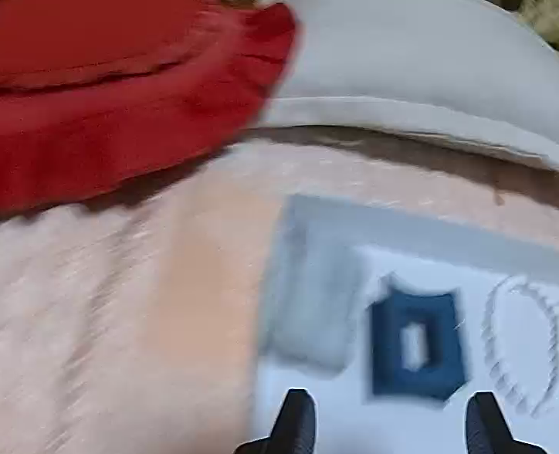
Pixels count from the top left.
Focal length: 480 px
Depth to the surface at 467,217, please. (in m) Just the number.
0.360

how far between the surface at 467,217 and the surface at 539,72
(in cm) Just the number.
15.7

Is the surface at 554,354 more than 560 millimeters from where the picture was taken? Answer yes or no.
No.

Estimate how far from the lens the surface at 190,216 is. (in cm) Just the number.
29.6

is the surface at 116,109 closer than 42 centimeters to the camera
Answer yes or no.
Yes.

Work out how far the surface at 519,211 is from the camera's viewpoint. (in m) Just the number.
0.380

